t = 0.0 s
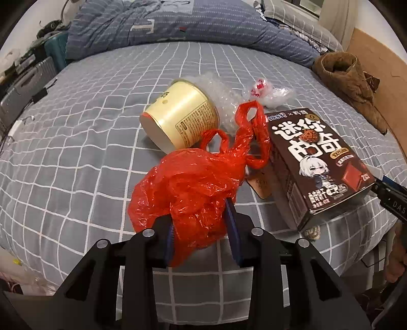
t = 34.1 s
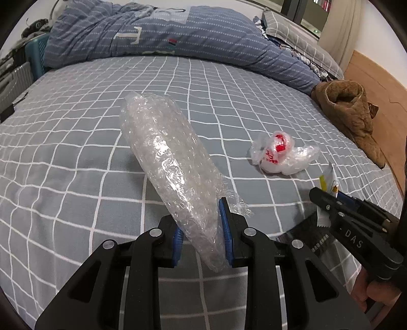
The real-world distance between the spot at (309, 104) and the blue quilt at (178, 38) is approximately 64.0 centimeters.
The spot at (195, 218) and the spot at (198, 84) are 38.1 centimeters apart.
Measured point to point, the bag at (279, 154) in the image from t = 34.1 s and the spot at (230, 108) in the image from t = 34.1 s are 17.6 centimeters apart.
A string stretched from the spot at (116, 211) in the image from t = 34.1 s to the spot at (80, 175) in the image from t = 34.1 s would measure 7.0 centimeters.
